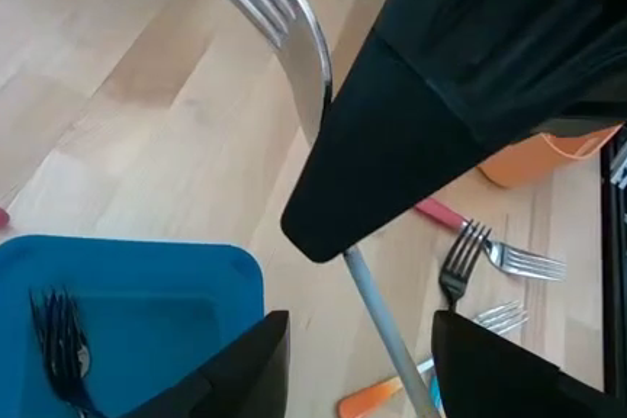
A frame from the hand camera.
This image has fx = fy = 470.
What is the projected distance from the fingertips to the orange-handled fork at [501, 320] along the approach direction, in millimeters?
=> Looks like 244 millimeters.
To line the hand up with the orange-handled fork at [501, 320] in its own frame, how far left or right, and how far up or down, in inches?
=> You'd move 5.5 inches right and 5.2 inches down.
